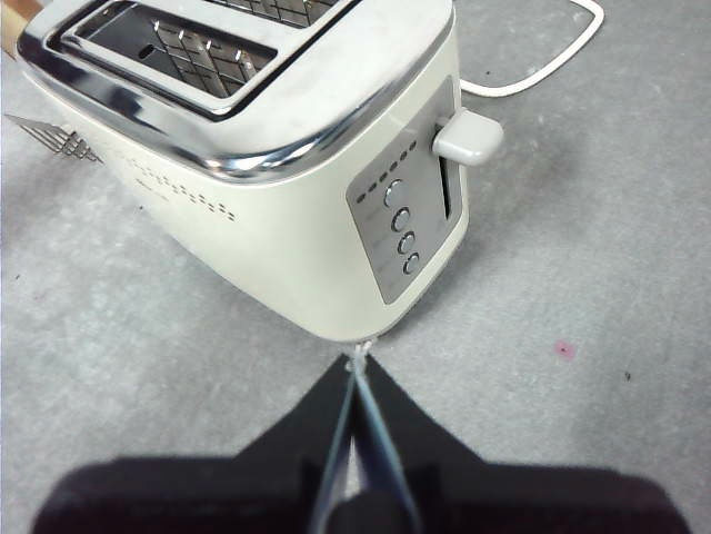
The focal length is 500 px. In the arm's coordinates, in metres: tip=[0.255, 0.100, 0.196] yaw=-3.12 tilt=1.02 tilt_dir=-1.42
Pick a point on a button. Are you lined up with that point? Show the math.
Button: at (401, 219)
Spot straight below the gripper: (426, 509)
Gap right in the picture: about 0.005 m (measured in the arm's xy plane; from this camera angle, the point appears left of the landing spot)
Gap up in the picture: about 0.117 m
Picture right, in the arm's axes = (cos(yaw), sin(yaw)) = (cos(-3.12), sin(-3.12)) = (-1.000, -0.022)
Picture up, in the arm's axes = (-sin(yaw), cos(yaw)) = (0.022, -1.000)
Move = gap right * picture right + gap up * picture up = 0.005 * (-1.000, -0.022) + 0.117 * (0.022, -1.000) = (-0.002, -0.117) m
Target = tip + move = (0.255, 0.100) + (-0.002, -0.117) = (0.253, -0.017) m
Distance to move = sqrt((-0.002)^2 + (-0.117)^2) = 0.117 m
Lined up (within 0.02 m)? 0.117 >= 0.02, so no
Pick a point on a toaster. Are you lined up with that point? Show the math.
Toaster: at (297, 138)
Spot straight below the gripper: (426, 509)
Gap right in the picture: about -0.028 m
Gap up in the picture: about 0.101 m
Picture right, in the arm's axes = (cos(yaw), sin(yaw)) = (cos(-3.12), sin(-3.12)) = (-1.000, -0.022)
Picture up, in the arm's axes = (-sin(yaw), cos(yaw)) = (0.022, -1.000)
Move = gap right * picture right + gap up * picture up = -0.028 * (-1.000, -0.022) + 0.101 * (0.022, -1.000) = (0.030, -0.100) m
Target = tip + move = (0.255, 0.100) + (0.030, -0.100) = (0.285, 0.000) m
Distance to move = sqrt(0.030^2 + (-0.100)^2) = 0.104 m
Lined up (within 0.02 m)? 0.104 >= 0.02, so no
